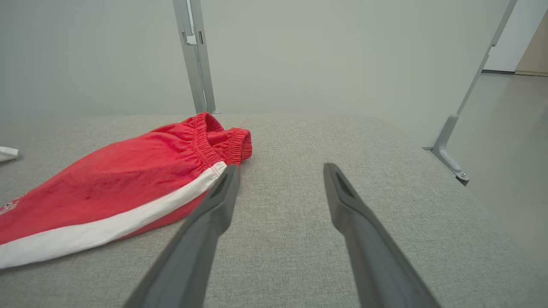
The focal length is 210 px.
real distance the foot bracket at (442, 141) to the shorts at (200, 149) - 1.089 metres
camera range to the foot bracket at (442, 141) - 0.923 metres
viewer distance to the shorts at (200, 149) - 0.239 metres
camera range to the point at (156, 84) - 0.673 metres
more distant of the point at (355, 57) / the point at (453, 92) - The point at (453, 92)
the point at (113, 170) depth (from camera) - 0.202 metres
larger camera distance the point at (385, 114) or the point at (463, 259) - The point at (385, 114)
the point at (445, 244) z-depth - 0.221 metres
